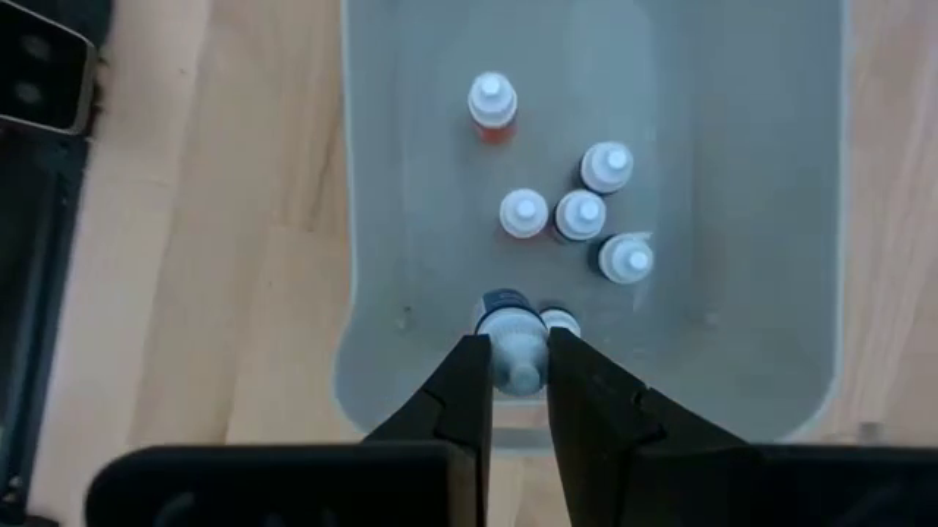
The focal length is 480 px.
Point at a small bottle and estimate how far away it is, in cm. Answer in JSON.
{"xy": [493, 97], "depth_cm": 16.5}
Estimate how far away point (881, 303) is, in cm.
19.8
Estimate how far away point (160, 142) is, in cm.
21.3
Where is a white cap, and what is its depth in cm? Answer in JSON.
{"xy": [522, 214], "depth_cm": 16.8}
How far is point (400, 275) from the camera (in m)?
0.209
